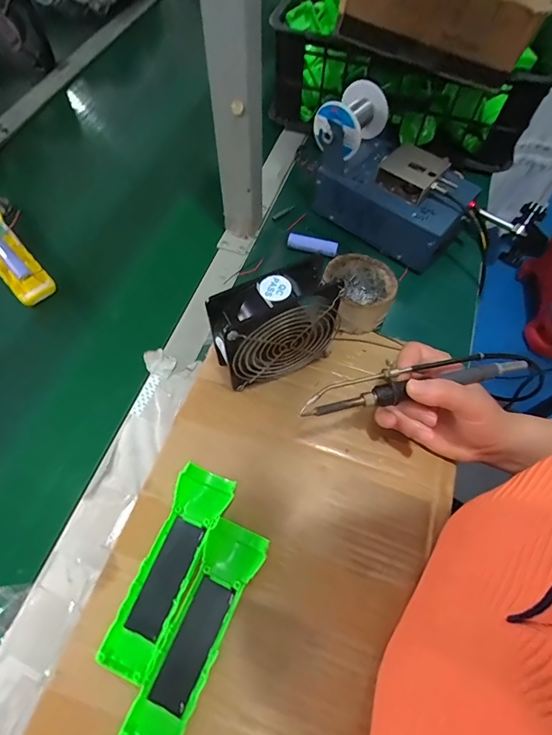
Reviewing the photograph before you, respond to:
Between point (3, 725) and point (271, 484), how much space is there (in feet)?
0.883

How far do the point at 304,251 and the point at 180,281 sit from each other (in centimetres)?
34.4

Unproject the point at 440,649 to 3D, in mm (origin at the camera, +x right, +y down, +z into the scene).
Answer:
(109, 186, 265)

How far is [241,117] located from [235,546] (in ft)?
1.377

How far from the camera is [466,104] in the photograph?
24.58 inches

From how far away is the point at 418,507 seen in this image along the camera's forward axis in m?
0.382

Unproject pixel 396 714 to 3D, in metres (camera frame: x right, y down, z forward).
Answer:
(0.076, 0.217, 0.251)

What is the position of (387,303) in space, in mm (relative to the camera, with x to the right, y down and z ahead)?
(122, -70, 437)

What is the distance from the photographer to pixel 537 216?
0.490 m

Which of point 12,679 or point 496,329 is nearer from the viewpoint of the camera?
point 12,679

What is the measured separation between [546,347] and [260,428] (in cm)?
118.3

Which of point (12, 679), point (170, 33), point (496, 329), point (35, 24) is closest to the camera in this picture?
point (12, 679)

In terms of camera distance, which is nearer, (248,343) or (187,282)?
(248,343)

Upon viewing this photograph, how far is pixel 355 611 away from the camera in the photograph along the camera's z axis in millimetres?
341

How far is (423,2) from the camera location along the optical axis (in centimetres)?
44.7

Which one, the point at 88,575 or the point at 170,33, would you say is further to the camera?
the point at 170,33

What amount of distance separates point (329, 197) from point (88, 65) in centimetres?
79.4

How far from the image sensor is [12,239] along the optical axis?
0.507 m

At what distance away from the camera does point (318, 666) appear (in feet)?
1.050

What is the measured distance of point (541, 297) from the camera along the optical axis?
130.7 centimetres

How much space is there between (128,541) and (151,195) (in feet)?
2.067

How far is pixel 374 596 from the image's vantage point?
0.345m

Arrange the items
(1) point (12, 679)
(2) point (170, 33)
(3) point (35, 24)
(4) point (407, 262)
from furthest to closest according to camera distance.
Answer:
1. (2) point (170, 33)
2. (3) point (35, 24)
3. (4) point (407, 262)
4. (1) point (12, 679)
